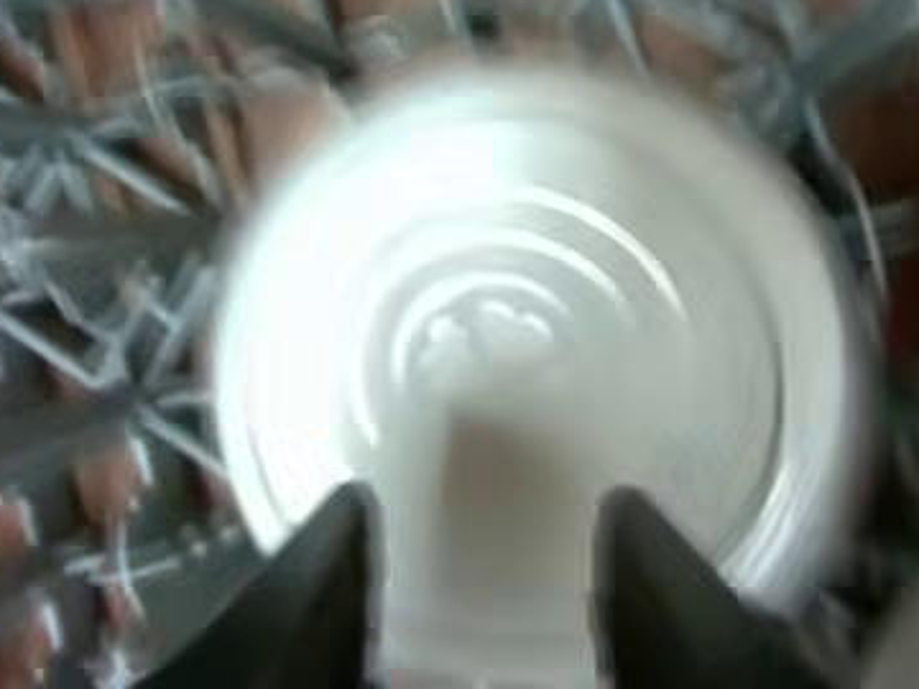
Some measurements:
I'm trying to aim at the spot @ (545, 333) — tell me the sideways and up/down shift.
right: 0.3 inches; up: 0.3 inches
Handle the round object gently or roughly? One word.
Gently
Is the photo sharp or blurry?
Blurry
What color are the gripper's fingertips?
Black or dark grey
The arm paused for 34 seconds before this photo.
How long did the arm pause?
34 seconds
